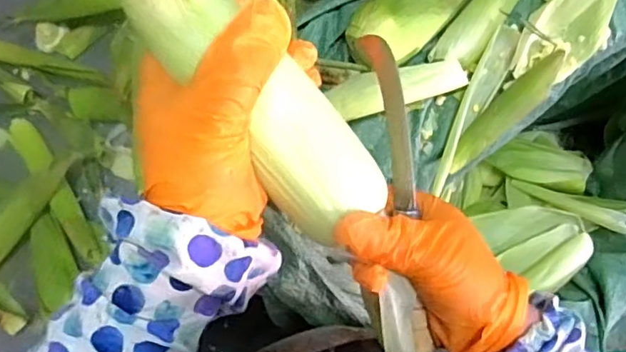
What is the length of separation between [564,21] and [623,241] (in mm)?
426

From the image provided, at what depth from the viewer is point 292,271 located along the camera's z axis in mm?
531

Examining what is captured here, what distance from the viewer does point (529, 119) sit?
0.617m

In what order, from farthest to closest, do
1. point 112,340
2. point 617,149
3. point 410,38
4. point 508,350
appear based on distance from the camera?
1. point 617,149
2. point 410,38
3. point 508,350
4. point 112,340

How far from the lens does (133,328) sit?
298 mm

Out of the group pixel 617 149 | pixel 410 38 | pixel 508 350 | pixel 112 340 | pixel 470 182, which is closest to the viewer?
pixel 112 340

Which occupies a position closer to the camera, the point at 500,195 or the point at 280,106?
the point at 280,106

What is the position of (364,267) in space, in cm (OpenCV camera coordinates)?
(3.0, 5.3, 32.5)

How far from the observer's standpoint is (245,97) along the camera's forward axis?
29.2cm

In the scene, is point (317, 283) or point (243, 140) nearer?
point (243, 140)

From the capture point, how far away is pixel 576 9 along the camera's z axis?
53.3 centimetres

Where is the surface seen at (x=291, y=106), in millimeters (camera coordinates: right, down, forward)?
(-12, -40, 320)

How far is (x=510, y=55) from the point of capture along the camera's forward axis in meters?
0.556

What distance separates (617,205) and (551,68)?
37.4 cm

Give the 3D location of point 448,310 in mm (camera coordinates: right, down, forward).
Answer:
(82, 81, 333)

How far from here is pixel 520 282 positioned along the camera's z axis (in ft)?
1.108

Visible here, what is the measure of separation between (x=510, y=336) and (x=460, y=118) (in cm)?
26.9

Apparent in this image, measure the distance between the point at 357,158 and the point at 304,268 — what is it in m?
0.217

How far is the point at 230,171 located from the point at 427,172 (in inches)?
13.09

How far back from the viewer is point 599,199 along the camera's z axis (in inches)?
31.88

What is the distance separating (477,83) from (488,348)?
30.0 centimetres

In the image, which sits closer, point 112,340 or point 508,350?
point 112,340

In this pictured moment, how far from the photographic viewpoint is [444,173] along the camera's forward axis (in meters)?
0.548
